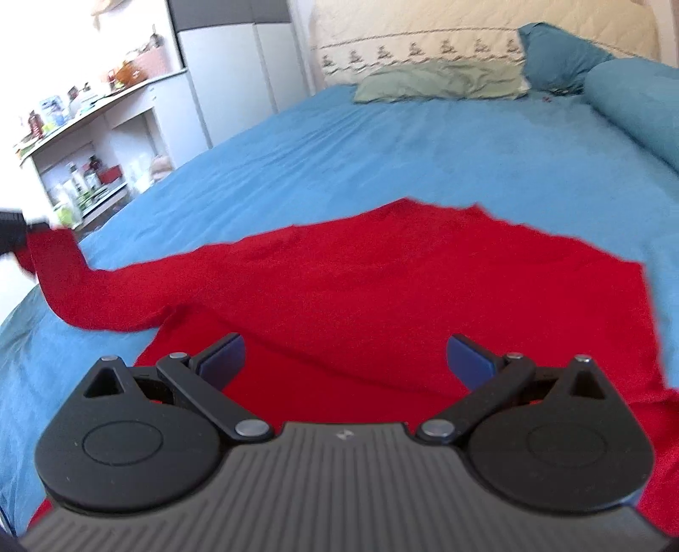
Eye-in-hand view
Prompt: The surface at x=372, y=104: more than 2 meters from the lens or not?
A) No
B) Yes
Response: A

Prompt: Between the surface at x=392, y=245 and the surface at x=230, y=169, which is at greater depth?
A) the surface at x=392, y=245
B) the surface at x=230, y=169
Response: B

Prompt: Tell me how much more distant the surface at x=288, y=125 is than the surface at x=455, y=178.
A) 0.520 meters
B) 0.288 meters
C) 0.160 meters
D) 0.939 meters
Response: A

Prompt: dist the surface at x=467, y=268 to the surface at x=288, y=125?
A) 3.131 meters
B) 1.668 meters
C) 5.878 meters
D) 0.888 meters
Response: D

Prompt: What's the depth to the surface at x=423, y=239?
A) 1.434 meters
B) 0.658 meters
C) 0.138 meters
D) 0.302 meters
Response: D

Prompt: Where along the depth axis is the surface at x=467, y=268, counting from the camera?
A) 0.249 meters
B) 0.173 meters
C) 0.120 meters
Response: A

